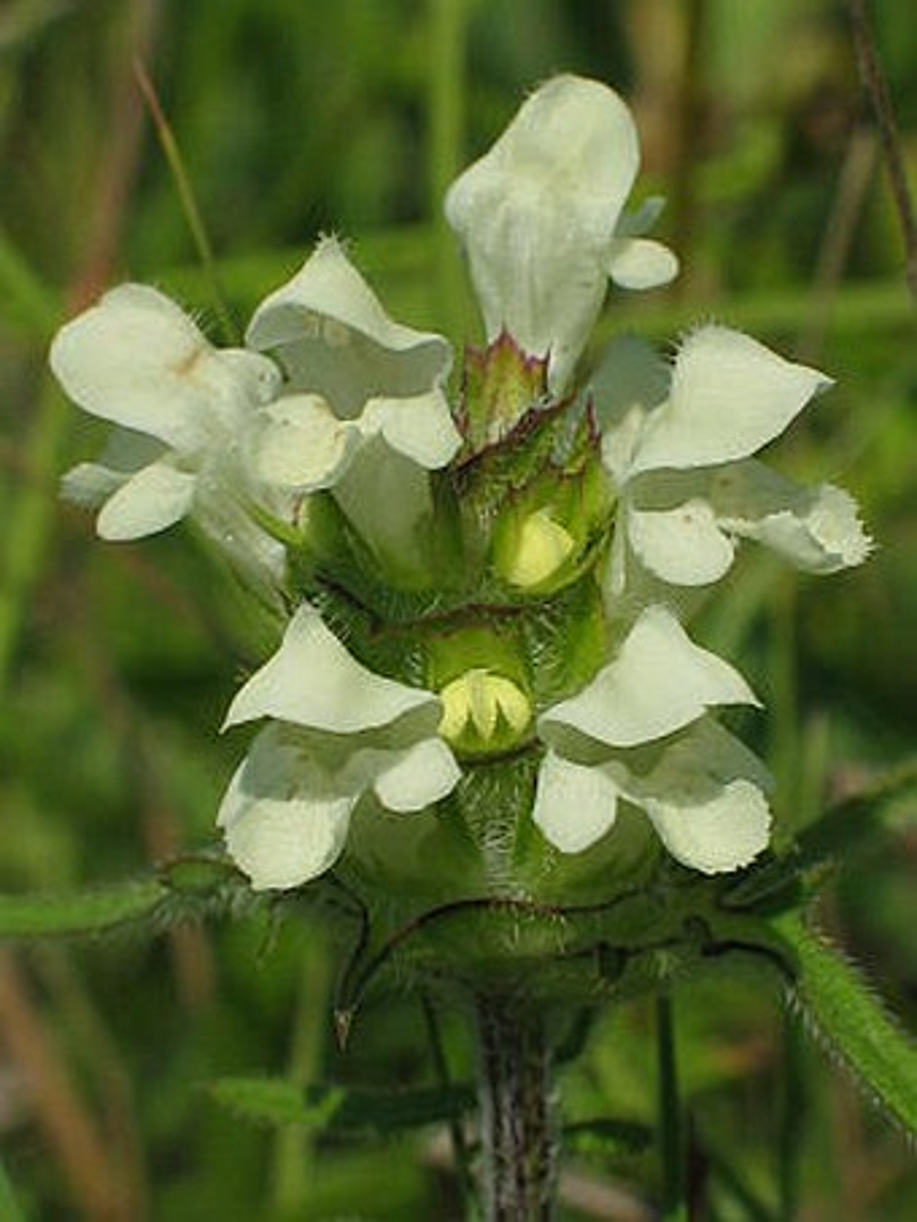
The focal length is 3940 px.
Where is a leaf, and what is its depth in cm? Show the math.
Location: (341, 1104)
Edges: (211, 1093), (465, 1110)
Size in pixels = sqrt((465 - 211)^2 + (1110 - 1093)^2) = 255 px
Actual size: about 1.2 cm
Depth = focal length * actual size / size in pixels = 3940 * 1.2 / 255 = 18.5 cm
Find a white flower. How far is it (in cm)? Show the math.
Location: (354, 400)
Edges: (308, 260), (405, 557)
Size in pixels = sqrt((405 - 308)^2 + (557 - 260)^2) = 312 px
Actual size: about 1.4 cm
Depth = focal length * actual size / size in pixels = 3940 * 1.4 / 312 = 17.7 cm
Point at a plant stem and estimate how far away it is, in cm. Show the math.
Location: (516, 1112)
Edges: (508, 996), (521, 1220)
Size in pixels = sqrt((521 - 508)^2 + (1220 - 996)^2) = 224 px
Actual size: about 1.0 cm
Depth = focal length * actual size / size in pixels = 3940 * 1.0 / 224 = 17.6 cm
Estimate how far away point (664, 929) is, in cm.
17.4
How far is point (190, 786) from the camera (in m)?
0.284
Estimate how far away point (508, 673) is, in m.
0.173
